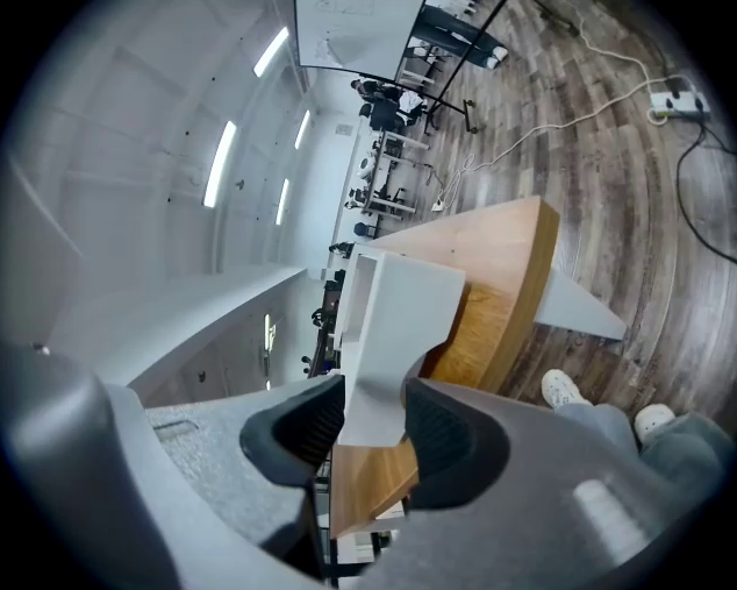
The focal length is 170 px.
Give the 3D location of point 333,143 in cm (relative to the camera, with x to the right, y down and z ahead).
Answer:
(-126.2, -529.8, 492.8)

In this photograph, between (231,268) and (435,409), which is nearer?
(435,409)

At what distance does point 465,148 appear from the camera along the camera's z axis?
131.6cm

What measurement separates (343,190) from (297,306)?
423.9 cm

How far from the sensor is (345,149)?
5051 millimetres

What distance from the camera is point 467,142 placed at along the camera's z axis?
4.174 feet

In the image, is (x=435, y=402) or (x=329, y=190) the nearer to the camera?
(x=435, y=402)

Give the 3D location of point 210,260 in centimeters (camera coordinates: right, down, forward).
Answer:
(-320.3, -69.5, 282.5)

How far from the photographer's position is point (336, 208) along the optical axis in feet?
18.11

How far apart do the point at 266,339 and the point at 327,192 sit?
5.23 metres

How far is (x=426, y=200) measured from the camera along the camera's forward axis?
2.25m

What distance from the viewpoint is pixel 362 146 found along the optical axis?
16.600 feet

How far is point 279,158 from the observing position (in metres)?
4.12

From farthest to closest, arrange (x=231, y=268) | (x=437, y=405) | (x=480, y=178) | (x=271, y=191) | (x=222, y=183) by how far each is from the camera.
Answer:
(x=271, y=191) > (x=231, y=268) > (x=222, y=183) > (x=480, y=178) > (x=437, y=405)

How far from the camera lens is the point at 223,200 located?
2.71m

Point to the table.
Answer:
(508, 289)

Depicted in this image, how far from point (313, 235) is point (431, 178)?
14.444 ft

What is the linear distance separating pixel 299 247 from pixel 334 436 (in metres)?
6.10
